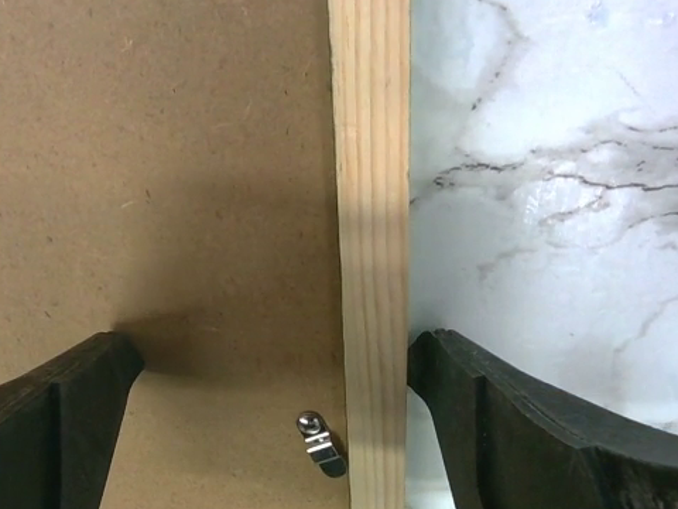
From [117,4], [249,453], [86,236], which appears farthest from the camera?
[249,453]

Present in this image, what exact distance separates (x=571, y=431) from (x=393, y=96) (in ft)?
0.24

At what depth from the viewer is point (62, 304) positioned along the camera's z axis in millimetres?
150

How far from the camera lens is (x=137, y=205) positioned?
13.8cm

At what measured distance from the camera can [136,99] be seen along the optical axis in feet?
0.42

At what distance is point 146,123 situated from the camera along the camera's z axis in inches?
5.16

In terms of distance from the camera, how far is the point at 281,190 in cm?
13.5

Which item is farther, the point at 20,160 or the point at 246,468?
the point at 246,468

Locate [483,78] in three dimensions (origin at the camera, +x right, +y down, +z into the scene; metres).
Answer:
(0.032, -0.039, 0.126)

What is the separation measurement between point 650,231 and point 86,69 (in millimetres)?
139

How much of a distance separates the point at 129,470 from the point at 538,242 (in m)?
0.14

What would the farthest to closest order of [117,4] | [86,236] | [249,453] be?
[249,453]
[86,236]
[117,4]

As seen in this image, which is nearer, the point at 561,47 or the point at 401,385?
the point at 561,47

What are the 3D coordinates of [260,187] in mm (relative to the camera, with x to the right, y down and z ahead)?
(-19, -16, 135)

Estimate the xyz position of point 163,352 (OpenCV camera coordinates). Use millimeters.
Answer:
(-50, 28, 154)

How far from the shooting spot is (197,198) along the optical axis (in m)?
0.14

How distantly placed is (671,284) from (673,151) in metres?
0.03

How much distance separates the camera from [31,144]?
0.439 ft

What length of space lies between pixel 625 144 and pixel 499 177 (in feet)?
0.09

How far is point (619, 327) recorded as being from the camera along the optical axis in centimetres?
14.7

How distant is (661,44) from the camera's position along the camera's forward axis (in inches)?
4.75

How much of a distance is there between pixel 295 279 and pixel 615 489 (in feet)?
0.30

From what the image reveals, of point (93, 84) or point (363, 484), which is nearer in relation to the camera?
point (93, 84)
